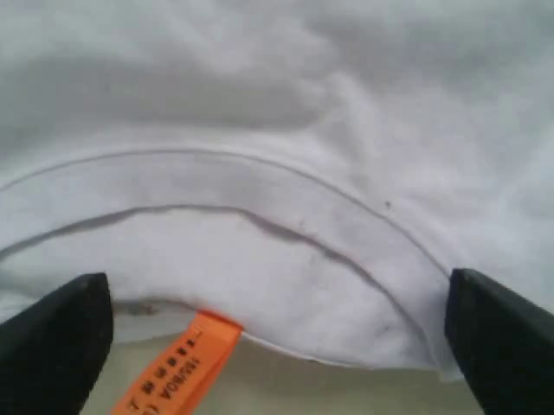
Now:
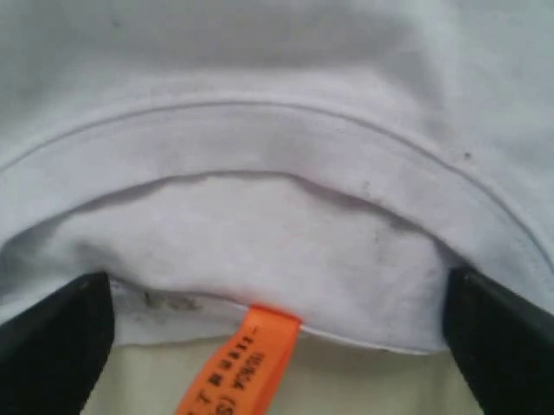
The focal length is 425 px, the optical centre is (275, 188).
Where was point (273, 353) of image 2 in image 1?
[212, 358]
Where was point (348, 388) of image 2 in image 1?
[277, 399]
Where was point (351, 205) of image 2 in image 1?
[289, 241]
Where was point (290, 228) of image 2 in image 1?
[237, 256]
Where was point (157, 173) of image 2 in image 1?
[129, 202]
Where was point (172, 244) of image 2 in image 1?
[136, 263]
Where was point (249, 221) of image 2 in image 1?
[203, 248]
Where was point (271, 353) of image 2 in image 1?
[210, 358]
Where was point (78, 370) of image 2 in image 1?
on the gripper
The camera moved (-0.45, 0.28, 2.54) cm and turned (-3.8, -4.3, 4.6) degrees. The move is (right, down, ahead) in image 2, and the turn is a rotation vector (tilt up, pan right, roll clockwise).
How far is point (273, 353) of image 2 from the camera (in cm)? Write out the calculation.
In image 1: (212, 358)
Lens distortion: small
Without the rotation = (212, 358) rotated by (3.8, 4.3, -4.6) degrees = (258, 328)
Parallax in y = 328 − 353 = -25 px
Pixels from centre = 328 − 188 = 140 px
Depth = (focal length × move down − pixels from centre × move ahead) ÷ parallax = (425 × 0.28 − 140 × 2.54) ÷ (-25) = (119 − 355.6) ÷ (-25) = -236.6 ÷ (-25) = 9.5 cm
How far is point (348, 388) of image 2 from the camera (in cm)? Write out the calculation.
In image 1: (277, 399)
Lens distortion: small
Without the rotation = (277, 399) rotated by (3.8, 4.3, -4.6) degrees = (324, 364)
Parallax in x = 324 − 348 = -24 px
Pixels from centre = 324 − 275 = 49 px
Depth = (focal length × move right − pixels from centre × move ahead) ÷ parallax = (425 × (-0.45) − 49 × 2.54) ÷ (-24) = (-191.25 − 124.46) ÷ (-24) = -315.71 ÷ (-24) = 13.2 cm
